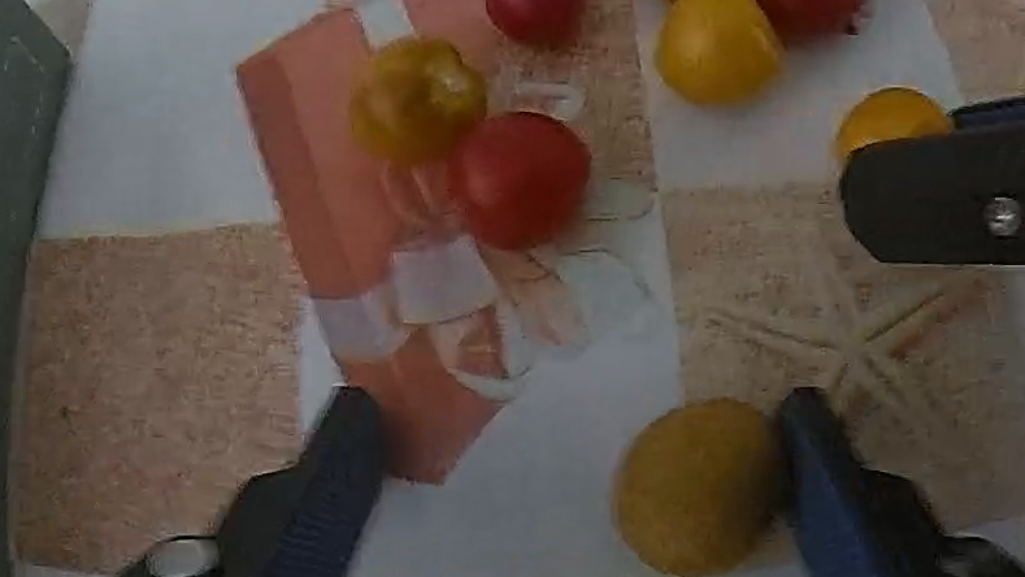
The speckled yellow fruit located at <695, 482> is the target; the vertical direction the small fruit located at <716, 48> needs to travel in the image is down.
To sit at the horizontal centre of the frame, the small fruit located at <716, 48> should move left.
